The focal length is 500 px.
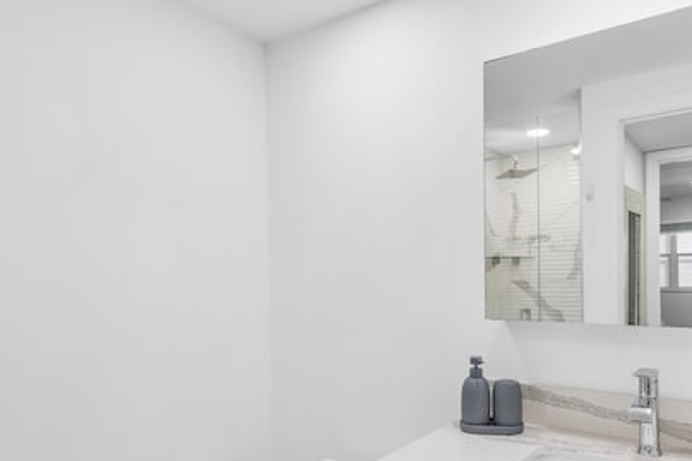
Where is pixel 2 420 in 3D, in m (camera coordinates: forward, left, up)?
(1.38, 0.85, -0.49)

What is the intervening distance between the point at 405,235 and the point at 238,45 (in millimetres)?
997

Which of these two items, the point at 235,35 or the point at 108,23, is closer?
the point at 108,23

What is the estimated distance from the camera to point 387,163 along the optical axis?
1701mm

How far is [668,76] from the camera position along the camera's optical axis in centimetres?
111

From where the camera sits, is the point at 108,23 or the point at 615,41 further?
the point at 108,23

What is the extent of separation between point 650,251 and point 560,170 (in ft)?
1.02

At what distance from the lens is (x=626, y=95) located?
1177 mm

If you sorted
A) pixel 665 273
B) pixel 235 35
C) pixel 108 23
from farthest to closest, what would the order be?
1. pixel 235 35
2. pixel 108 23
3. pixel 665 273

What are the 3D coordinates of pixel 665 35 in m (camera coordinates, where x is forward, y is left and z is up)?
(1.13, -0.75, 0.46)

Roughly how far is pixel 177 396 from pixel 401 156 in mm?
1095

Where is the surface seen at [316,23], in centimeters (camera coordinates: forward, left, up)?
(194, 9, 74)

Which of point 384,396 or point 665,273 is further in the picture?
point 384,396

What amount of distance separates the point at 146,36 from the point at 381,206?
2.98 ft

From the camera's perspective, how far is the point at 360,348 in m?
1.73

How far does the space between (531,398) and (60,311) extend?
1324 millimetres

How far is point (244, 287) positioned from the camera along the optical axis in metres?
1.98

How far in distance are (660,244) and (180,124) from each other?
1527mm

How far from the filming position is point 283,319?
1998mm

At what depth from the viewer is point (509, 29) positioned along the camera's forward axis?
1435 millimetres

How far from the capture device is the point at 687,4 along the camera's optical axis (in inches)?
44.3

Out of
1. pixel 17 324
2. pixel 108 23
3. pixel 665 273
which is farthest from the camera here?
pixel 108 23

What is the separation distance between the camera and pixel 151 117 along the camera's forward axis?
176cm
